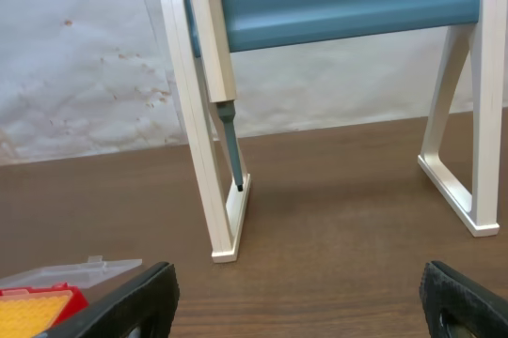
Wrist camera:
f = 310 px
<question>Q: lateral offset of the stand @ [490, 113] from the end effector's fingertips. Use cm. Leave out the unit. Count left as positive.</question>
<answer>-17.8</answer>
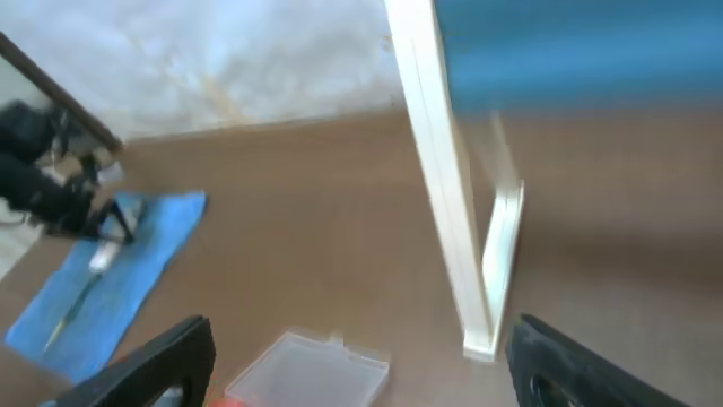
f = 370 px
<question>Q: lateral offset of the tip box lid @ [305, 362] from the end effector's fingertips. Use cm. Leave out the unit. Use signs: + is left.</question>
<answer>5.7</answer>
